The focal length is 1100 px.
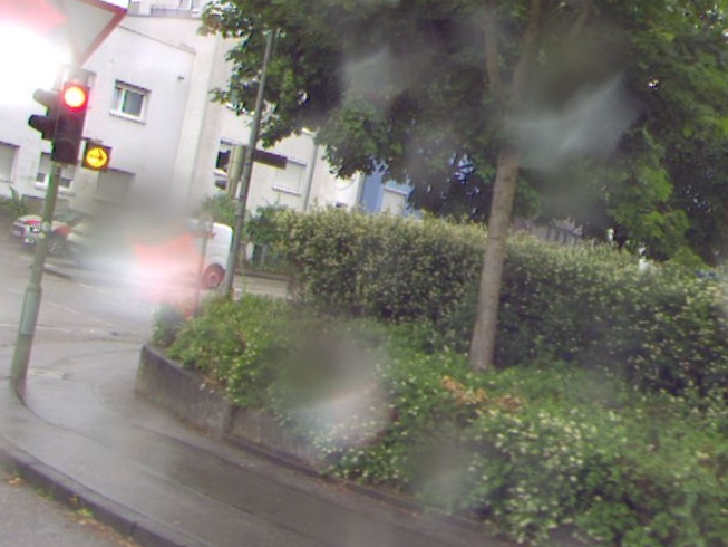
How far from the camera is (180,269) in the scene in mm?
32882

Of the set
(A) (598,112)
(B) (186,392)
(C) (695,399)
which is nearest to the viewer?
(C) (695,399)

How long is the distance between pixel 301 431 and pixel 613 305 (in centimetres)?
270

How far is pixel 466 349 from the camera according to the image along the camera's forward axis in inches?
373

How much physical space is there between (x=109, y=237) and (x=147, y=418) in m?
21.4

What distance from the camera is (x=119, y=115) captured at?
148 ft

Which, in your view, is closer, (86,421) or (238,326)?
(86,421)

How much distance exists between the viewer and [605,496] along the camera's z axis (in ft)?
21.3

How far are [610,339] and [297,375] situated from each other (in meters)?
2.57

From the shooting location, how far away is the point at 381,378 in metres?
8.25

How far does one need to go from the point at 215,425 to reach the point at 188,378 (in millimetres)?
1079

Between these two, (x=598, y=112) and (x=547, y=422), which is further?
(x=598, y=112)

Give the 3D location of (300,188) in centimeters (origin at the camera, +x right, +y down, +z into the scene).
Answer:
(-279, -376, 5148)

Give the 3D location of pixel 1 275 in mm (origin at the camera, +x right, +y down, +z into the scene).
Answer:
(-8247, 56, 26367)

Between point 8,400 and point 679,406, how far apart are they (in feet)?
22.2

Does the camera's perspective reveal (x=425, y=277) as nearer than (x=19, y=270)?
Yes

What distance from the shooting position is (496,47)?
31.3ft

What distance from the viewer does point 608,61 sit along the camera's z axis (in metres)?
8.69

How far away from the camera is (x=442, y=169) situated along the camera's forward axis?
16456 millimetres

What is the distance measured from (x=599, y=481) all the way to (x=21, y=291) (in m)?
19.6

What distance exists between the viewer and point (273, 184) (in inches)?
1967

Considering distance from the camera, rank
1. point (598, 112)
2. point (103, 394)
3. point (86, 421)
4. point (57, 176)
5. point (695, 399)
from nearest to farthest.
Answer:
1. point (695, 399)
2. point (598, 112)
3. point (86, 421)
4. point (103, 394)
5. point (57, 176)

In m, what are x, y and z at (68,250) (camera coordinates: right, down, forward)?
(-8.03, -0.58, 31.44)
